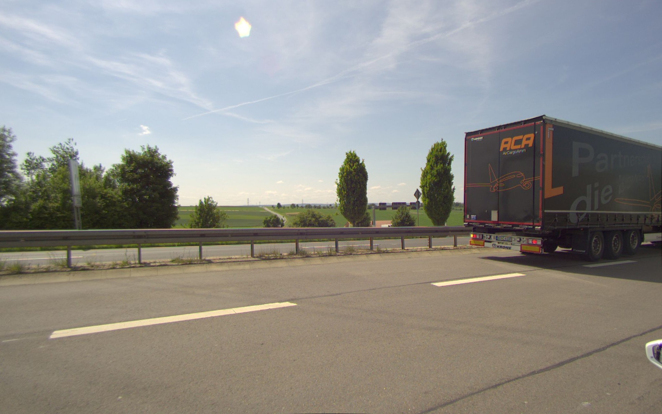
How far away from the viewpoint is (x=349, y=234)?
10.4 m

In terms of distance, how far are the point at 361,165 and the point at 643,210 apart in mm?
20859

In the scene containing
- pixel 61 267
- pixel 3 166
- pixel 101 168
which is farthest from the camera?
pixel 101 168

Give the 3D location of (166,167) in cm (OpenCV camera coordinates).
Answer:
(-1838, -440, 3742)

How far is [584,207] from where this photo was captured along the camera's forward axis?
10219 mm

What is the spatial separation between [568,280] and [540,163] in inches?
127

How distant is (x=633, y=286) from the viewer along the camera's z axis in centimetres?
687

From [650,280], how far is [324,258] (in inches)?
296

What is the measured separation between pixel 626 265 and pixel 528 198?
11.2 ft

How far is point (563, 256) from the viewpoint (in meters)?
11.1

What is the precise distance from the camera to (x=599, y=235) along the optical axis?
10905 millimetres

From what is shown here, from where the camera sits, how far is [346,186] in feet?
102

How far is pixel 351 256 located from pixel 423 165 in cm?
2814

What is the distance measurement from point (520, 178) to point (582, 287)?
3757 millimetres

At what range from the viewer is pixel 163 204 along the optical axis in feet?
120

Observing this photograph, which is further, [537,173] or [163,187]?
[163,187]

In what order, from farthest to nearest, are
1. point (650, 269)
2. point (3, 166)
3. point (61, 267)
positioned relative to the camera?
point (3, 166)
point (650, 269)
point (61, 267)

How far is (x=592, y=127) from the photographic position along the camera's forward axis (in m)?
10.5

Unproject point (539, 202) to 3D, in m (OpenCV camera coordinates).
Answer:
(5.57, -0.18, 9.20)

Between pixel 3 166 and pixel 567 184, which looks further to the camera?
pixel 3 166

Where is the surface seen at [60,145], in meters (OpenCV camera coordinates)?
(-29.52, -6.68, 36.66)

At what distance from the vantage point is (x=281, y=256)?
8.84 meters
